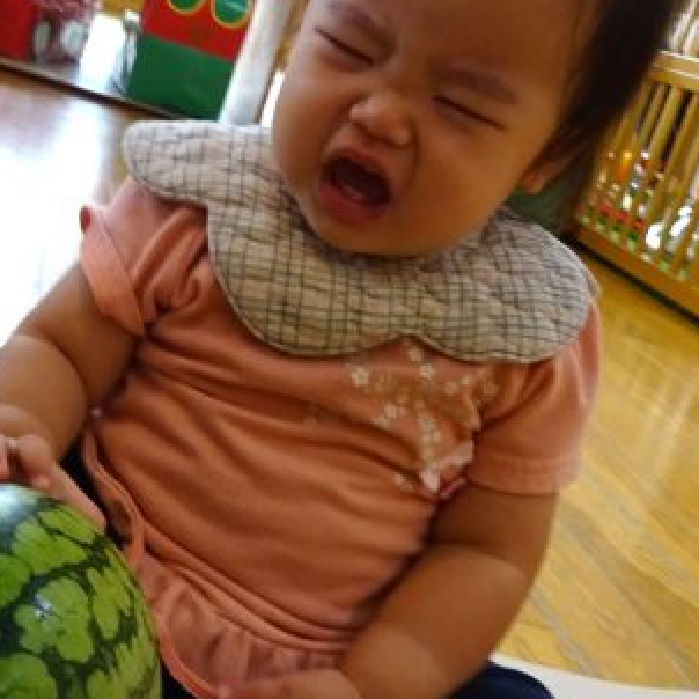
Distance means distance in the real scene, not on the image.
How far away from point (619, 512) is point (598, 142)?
0.90 m

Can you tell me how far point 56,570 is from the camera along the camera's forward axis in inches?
22.5

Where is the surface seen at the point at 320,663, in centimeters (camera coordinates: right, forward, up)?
(-2, 80, -17)

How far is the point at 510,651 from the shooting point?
121cm

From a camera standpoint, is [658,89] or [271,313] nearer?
[271,313]

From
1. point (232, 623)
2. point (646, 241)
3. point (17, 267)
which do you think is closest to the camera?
point (232, 623)

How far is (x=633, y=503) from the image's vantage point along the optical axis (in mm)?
1775

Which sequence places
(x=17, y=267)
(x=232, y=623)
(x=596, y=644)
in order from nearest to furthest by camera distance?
(x=232, y=623)
(x=596, y=644)
(x=17, y=267)

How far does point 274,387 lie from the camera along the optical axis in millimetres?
817

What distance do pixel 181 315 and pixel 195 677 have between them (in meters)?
0.21

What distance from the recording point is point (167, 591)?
0.78 metres

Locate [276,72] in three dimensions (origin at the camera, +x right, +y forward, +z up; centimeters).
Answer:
(-18, 340, 67)

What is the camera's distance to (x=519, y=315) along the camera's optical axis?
86 centimetres

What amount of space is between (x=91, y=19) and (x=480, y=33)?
10.3ft

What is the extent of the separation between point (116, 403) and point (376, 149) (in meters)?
0.22

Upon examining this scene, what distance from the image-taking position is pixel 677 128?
158 inches

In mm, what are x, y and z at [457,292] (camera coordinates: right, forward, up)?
(63, 853, 34)

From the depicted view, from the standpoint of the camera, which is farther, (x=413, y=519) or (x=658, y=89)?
(x=658, y=89)

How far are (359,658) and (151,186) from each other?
1.01 feet

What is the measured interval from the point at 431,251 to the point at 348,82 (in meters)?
0.12

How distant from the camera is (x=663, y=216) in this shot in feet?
12.2

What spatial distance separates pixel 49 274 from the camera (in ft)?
5.65

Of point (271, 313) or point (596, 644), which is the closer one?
point (271, 313)
